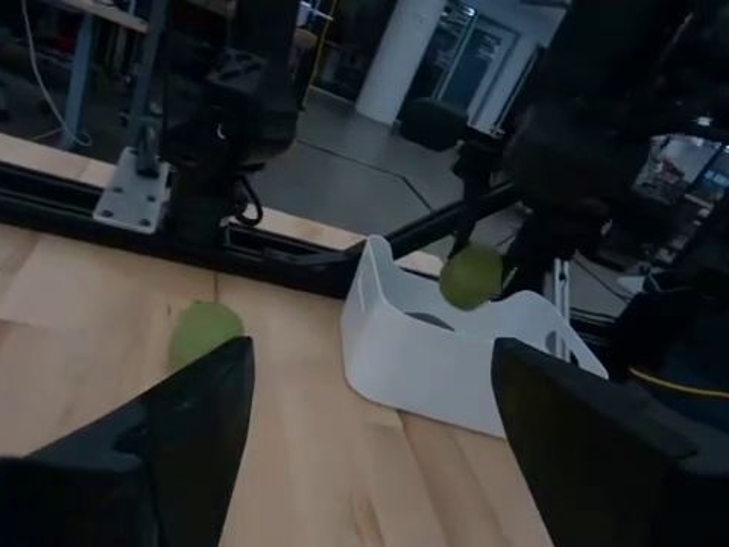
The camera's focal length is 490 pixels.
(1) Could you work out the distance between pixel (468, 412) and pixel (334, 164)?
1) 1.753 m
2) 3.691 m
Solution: 2
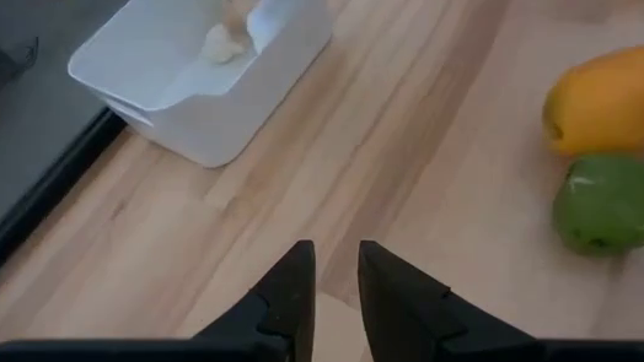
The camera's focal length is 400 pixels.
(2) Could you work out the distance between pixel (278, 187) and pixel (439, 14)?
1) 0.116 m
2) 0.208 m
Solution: 2
